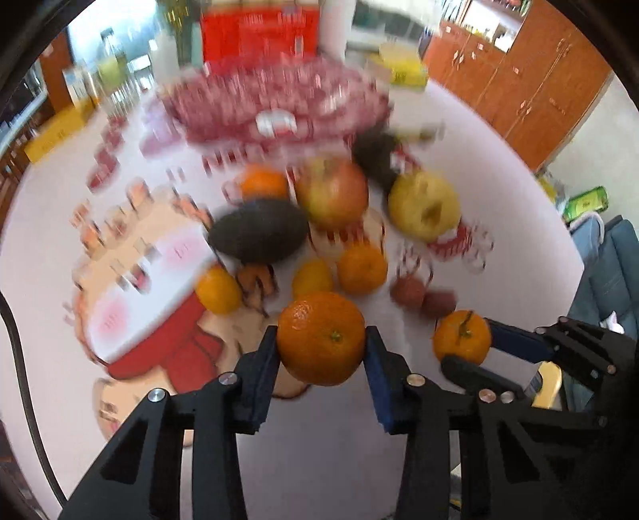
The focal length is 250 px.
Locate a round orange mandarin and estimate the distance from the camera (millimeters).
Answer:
(322, 338), 104 millimeters

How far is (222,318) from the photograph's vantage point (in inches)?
7.04

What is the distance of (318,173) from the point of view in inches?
7.37

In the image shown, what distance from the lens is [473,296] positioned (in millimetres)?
225

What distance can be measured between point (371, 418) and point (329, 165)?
0.21m

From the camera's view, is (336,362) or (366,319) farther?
(366,319)

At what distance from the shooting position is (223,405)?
6.7 centimetres

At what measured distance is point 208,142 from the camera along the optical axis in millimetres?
260

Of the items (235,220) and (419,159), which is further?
(419,159)

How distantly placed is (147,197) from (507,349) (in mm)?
348

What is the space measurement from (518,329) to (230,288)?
0.660ft

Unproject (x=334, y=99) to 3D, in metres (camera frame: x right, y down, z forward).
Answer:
(0.025, -0.255, 0.299)

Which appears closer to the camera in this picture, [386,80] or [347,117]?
[347,117]

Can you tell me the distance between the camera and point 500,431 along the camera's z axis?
0.05m

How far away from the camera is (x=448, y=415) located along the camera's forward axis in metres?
0.06

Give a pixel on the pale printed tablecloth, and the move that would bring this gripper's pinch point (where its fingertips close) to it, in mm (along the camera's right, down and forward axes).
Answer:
(320, 460), offset (2, 106, 13)

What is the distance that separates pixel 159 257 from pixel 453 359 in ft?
0.79

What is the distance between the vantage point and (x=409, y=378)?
78mm

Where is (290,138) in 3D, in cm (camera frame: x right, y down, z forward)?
(-3.5, -16.6, 27.5)
